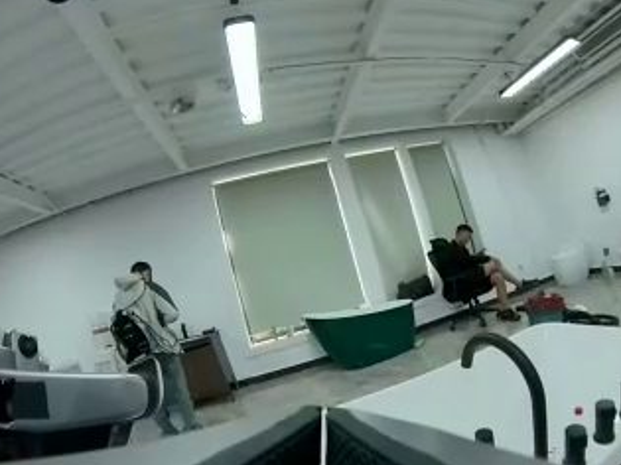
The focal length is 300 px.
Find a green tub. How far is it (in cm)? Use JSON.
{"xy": [365, 330], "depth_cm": 300.9}
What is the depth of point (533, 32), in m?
2.118
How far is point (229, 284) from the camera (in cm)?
348.0
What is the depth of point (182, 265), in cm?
337.8
